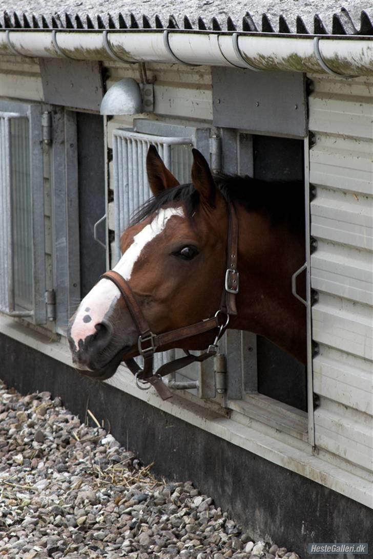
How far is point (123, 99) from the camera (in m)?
11.437
